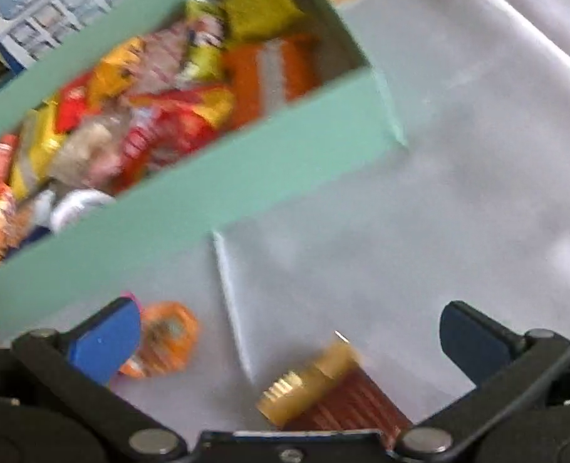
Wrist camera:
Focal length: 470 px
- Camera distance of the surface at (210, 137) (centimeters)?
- 26.4 centimeters
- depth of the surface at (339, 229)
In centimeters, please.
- 23.3 centimeters
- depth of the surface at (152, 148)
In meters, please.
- 0.282 meters
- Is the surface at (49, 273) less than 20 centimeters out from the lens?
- no
